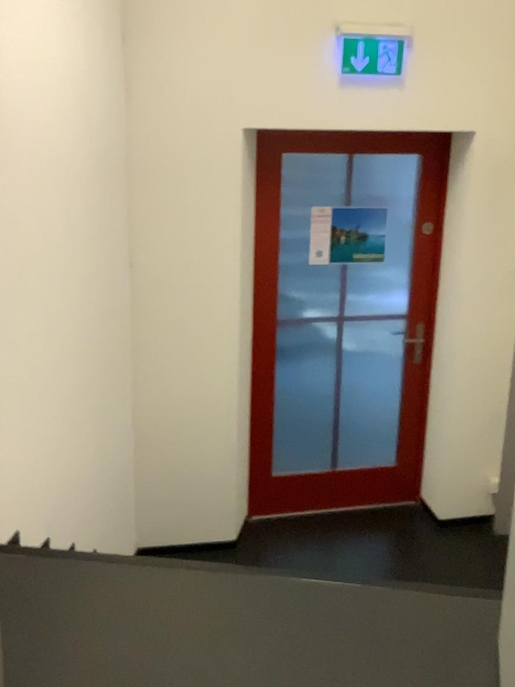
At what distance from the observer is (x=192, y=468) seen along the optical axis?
4.95m

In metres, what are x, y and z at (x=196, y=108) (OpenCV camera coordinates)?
(-0.26, -1.03, 4.45)

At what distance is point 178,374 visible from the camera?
478 centimetres

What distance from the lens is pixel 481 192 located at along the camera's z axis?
194 inches

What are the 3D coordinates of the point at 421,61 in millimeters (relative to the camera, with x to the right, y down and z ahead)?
(757, -1303, 4638)

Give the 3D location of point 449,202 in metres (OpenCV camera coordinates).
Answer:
(0.95, -0.70, 4.96)

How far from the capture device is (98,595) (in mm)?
2810

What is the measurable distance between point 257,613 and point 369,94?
8.93 feet

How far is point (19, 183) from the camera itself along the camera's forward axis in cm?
338

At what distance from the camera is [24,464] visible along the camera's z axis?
144 inches

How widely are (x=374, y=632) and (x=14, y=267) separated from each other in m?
1.71

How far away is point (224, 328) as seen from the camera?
481 cm

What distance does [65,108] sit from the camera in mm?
3699

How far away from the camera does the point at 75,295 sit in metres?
3.88
